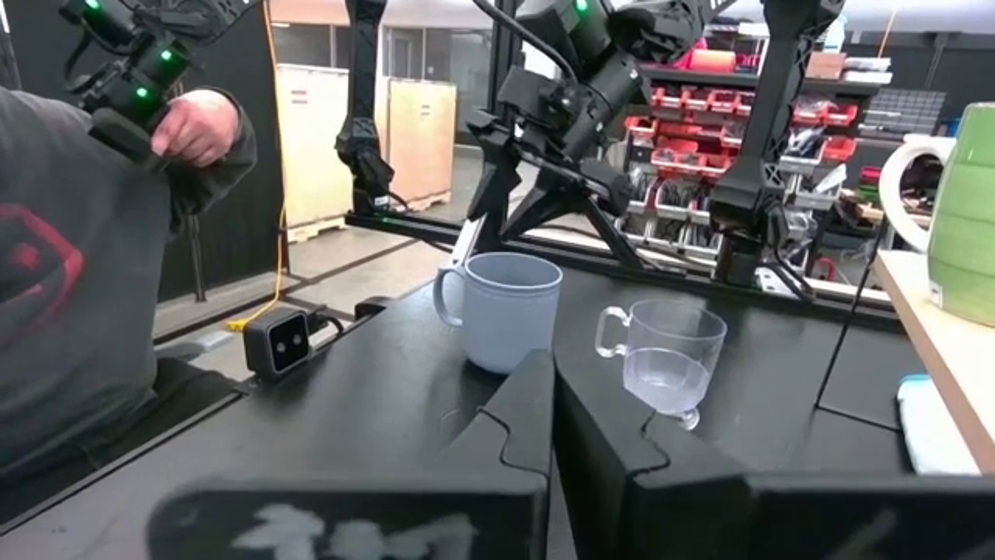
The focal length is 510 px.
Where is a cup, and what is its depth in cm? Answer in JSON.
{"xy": [516, 288], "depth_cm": 41.0}
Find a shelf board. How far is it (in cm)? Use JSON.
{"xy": [952, 341], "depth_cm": 23.8}
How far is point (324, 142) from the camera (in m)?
3.088
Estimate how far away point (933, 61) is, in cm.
302.2
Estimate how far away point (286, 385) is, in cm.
41.3
